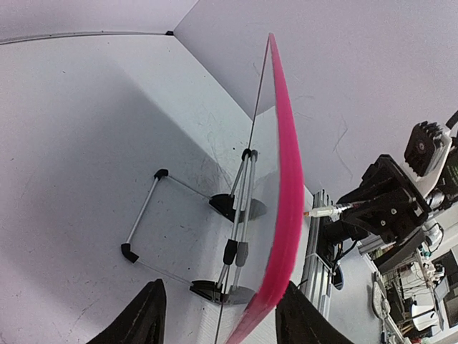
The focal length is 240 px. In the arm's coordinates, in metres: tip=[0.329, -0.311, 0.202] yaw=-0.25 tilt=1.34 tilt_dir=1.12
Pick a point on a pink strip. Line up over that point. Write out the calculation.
Pink strip: at (282, 261)
Where the gripper would land: (100, 323)
Offset right in the picture ≈ -0.017 m (as if seen from straight overhead; perspective puts the point's pixel right of the landing spot)
Offset up in the picture ≈ -0.006 m (as if seen from straight overhead; perspective puts the point's pixel above the landing spot)
Picture right, in the arm's axes = (cos(yaw), sin(yaw)) = (cos(-0.25), sin(-0.25)) = (0.969, -0.247)
Picture up, in the arm's axes = (-sin(yaw), cos(yaw)) = (0.247, 0.969)
Move = offset right × picture right + offset up × picture up = -0.017 × (0.969, -0.247) + (-0.006) × (0.247, 0.969) = (-0.018, -0.002) m
New position = tip + move = (0.329, -0.311) + (-0.018, -0.002) = (0.311, -0.313) m
Length of the move = √((-0.018)² + (-0.002)²) = 0.018 m
Lined up to begin with (within 0.02 m)? 0.018 < 0.02, so yes
